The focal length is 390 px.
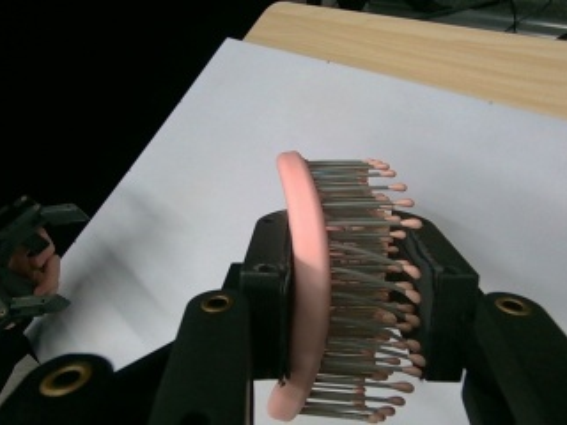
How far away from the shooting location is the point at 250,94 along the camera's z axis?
50.8 centimetres

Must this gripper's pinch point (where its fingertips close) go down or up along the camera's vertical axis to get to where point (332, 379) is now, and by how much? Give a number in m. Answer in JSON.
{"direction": "down", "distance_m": 0.032}

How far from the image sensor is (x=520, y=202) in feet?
0.979

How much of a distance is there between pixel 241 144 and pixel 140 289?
0.689 feet

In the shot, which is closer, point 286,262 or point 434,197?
point 286,262

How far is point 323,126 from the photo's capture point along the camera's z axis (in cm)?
42.8

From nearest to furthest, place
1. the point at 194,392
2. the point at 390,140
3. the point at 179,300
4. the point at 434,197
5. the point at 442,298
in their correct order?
the point at 194,392 → the point at 442,298 → the point at 434,197 → the point at 390,140 → the point at 179,300

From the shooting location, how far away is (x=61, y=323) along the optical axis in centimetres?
50.1

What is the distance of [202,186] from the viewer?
1.571 feet

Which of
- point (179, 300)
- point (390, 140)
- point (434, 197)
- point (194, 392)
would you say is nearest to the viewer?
point (194, 392)

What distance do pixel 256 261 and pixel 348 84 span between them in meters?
0.399

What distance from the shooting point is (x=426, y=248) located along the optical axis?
0.083 m

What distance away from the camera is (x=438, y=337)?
77mm

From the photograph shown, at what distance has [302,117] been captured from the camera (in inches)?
17.68

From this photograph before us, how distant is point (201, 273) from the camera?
42.6cm

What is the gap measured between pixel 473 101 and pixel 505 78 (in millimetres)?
53

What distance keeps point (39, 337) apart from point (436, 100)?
0.556 metres

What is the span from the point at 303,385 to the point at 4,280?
0.420 metres

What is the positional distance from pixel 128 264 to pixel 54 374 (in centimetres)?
45.7

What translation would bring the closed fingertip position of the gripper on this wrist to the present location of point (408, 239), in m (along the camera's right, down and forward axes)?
(0.016, 0.000, -0.021)

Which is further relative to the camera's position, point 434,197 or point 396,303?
point 434,197

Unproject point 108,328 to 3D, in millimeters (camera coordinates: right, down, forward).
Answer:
(-203, 135, 458)

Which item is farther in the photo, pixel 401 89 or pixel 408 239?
pixel 401 89

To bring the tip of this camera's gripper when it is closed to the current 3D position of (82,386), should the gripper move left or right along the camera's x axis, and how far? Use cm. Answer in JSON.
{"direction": "left", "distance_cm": 4.3}

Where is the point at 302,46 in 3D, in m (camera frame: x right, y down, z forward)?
(0.027, -0.231, 0.534)

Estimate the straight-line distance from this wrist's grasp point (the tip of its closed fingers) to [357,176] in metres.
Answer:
0.020

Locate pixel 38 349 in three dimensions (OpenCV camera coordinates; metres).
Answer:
(-0.310, 0.174, 0.501)
